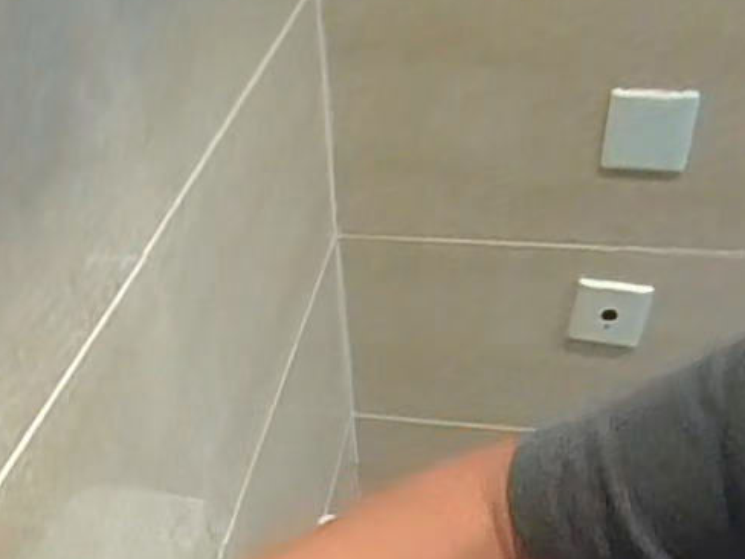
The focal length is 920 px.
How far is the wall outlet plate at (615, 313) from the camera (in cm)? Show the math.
Edges: (571, 308), (648, 319)
Real size: about 9.1 cm
Size in the image = sqrt((648 - 571)^2 + (319 - 308)^2) = 78 px
Depth = focal length * real size / size in the image = 920 * 9.1 / 78 = 107.3 cm
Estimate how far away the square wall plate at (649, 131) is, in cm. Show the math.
Edges: (603, 131), (694, 131)
Real size: about 9.2 cm
Size in the image = 694 - 603 = 91 px
Depth = focal length * real size / size in the image = 920 * 9.2 / 91 = 93.0 cm
